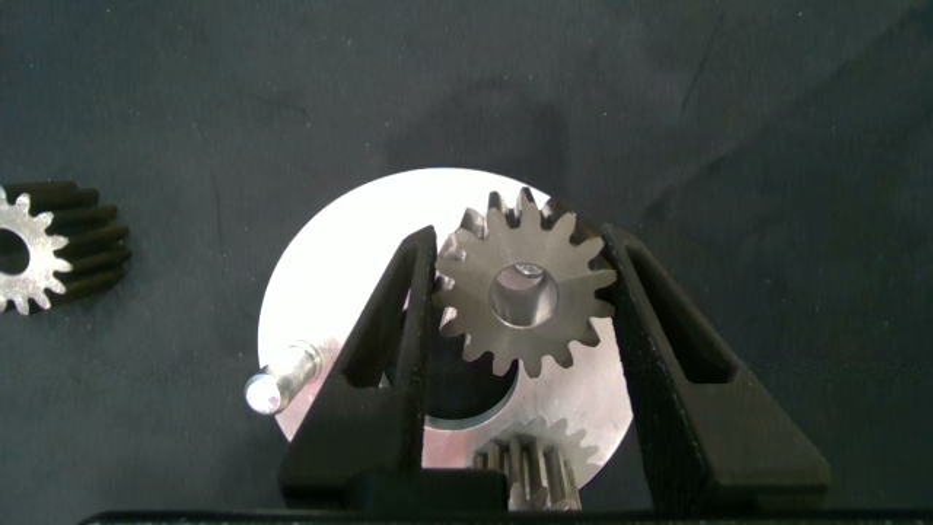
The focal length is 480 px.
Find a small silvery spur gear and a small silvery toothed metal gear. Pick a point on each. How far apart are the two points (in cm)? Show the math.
Small silvery spur gear: pixel (519, 323), depth ≈ 11.0 cm
Small silvery toothed metal gear: pixel (63, 250), depth ≈ 14.9 cm
Offset across the image ≈ 14.2 cm
Depth offset = 14.9 − 11.0 = 3.9 cm
Total distance = √(offset across the image² + depth offset²) = √(14.2² + 3.9²) = 14.7 cm
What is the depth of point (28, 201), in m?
0.144
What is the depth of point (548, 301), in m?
0.110
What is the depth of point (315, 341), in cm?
17.0
